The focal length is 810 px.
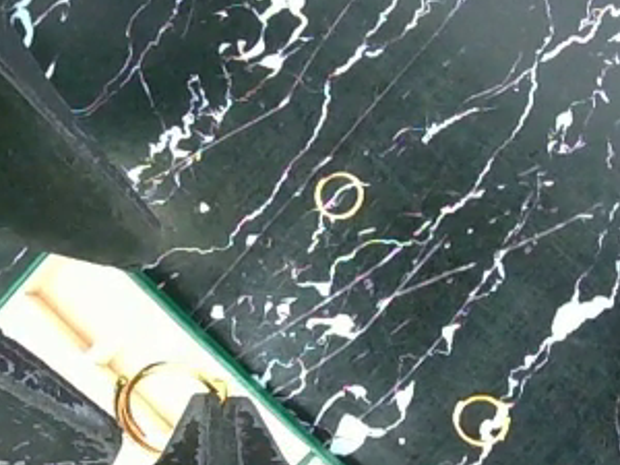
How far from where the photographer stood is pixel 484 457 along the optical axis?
0.35m

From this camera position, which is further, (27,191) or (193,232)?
(193,232)

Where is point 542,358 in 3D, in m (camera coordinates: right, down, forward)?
(0.099, 0.054, 0.353)

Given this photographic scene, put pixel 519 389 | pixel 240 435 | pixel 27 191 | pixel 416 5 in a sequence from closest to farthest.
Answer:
pixel 240 435
pixel 27 191
pixel 519 389
pixel 416 5

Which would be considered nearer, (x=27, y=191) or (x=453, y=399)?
(x=27, y=191)

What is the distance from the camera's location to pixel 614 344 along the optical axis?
352 mm

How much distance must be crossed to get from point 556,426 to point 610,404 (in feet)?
0.08

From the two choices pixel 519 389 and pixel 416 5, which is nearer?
pixel 519 389

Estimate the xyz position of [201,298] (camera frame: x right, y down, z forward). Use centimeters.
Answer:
(-5.0, 3.0, 36.7)

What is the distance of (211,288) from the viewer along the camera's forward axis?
368 mm

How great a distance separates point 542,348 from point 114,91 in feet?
0.74

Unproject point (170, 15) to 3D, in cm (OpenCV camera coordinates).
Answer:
(-6.7, -10.2, 38.9)

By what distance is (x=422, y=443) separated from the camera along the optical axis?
1.151ft

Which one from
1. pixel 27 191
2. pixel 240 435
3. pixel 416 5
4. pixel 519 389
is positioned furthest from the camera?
pixel 416 5

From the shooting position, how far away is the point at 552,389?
351mm

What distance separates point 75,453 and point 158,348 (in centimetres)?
23.0

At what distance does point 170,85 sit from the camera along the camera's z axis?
0.38 metres

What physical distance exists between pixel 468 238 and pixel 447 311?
3.3 cm

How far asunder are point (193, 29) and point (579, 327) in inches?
8.65

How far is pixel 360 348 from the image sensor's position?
0.36m

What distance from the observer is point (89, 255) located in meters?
0.16

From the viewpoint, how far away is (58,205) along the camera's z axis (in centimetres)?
15.5

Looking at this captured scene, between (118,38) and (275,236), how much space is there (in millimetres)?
123
